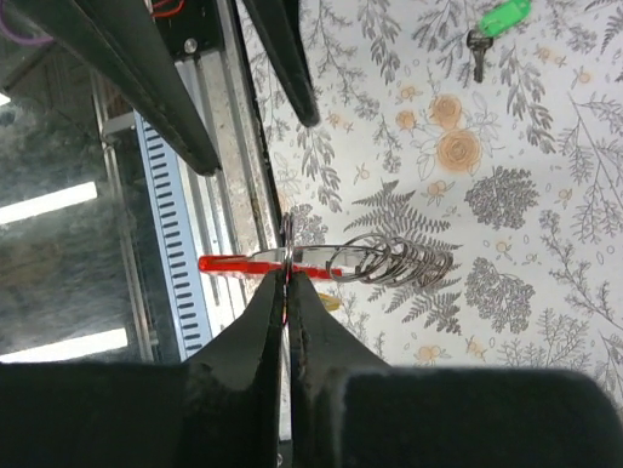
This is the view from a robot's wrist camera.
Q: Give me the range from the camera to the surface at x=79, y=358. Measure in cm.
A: 52.2cm
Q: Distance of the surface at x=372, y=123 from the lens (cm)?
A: 46.7cm
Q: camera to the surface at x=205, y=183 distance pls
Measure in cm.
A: 49.7cm
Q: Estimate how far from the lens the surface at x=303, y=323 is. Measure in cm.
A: 9.8cm
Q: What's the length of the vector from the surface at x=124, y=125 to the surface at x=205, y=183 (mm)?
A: 120mm
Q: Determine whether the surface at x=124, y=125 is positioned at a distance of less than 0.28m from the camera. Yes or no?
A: no
